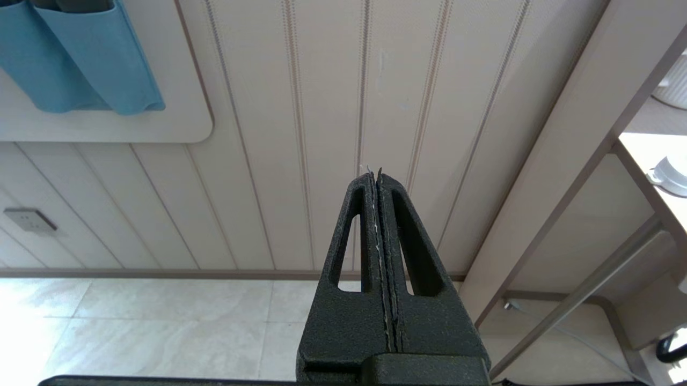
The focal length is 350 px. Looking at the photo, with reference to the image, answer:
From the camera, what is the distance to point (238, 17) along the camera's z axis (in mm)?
515

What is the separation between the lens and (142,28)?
513 millimetres

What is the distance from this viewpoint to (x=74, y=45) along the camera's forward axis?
50.1cm

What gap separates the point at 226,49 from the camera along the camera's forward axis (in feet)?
1.809

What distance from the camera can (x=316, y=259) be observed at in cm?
108.1

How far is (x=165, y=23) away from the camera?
507 mm
